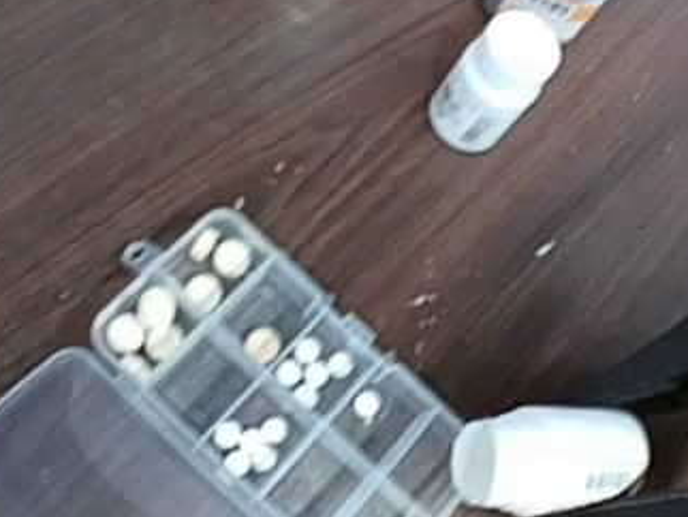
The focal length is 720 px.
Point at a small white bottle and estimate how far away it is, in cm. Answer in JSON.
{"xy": [505, 67], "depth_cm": 24.8}
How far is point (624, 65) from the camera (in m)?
0.344
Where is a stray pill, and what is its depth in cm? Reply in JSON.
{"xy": [124, 334], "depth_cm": 22.7}
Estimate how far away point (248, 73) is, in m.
0.280
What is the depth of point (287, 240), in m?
0.261
